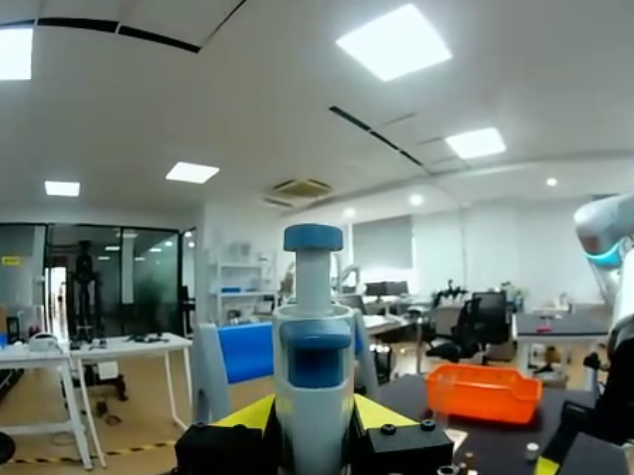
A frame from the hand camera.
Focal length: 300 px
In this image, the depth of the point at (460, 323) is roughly 2.41m.
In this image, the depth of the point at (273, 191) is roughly 4.90m.
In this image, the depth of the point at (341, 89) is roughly 2.30m.
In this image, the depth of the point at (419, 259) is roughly 5.76m.
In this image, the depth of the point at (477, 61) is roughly 1.74m.
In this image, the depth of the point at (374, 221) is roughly 6.57m.
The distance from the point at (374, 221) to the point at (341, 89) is 4.49m.
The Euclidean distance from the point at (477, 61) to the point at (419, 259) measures 4.48m.
